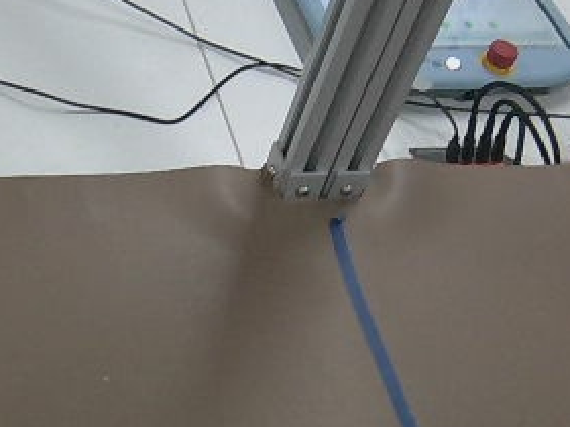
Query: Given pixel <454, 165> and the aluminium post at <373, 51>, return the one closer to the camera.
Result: aluminium post at <373, 51>
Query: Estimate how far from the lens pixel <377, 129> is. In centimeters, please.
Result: 62.5
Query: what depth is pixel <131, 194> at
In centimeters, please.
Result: 59.8
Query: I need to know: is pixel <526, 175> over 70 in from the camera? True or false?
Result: false
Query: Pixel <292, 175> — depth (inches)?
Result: 24.5
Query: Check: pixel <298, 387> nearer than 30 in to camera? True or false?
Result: true
